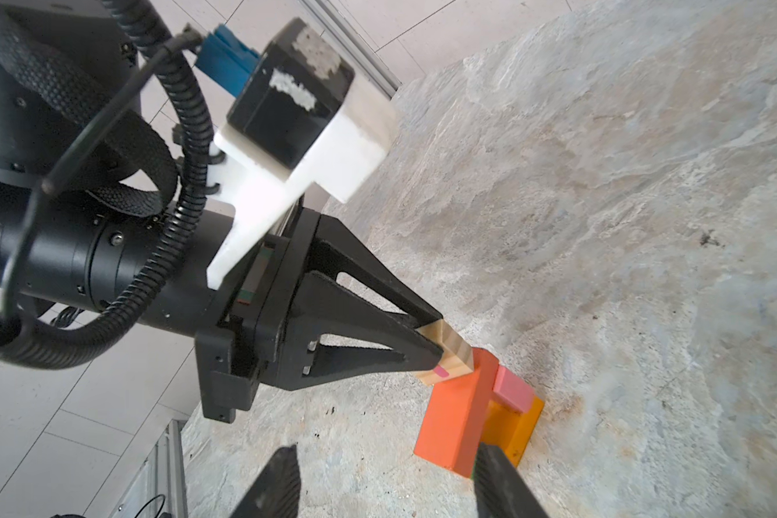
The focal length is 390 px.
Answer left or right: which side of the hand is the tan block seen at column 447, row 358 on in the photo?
Right.
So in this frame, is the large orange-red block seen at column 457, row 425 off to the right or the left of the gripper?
Right.
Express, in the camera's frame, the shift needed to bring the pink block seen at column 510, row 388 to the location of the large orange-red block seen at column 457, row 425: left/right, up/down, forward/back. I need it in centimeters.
3.3 cm left, 1.1 cm down, 1.8 cm back.
